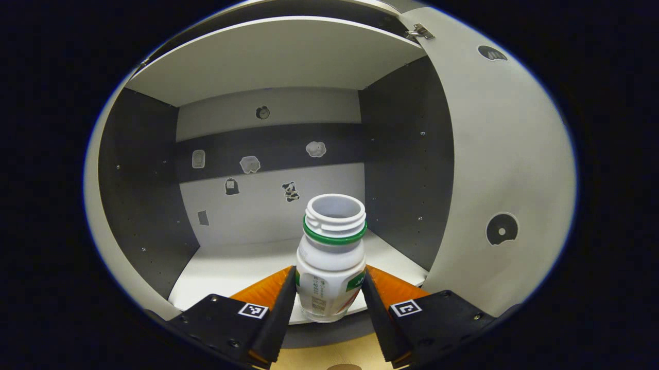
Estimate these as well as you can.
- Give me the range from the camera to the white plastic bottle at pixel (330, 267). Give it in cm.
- ~8.1 cm.
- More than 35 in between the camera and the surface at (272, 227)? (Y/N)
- N.
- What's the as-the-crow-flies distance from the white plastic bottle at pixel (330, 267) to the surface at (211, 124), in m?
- ~0.417 m.
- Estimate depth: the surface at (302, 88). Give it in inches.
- ~13.5 in.
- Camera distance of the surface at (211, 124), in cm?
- ~29.2 cm.
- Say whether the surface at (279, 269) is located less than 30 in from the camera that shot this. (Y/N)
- Y.
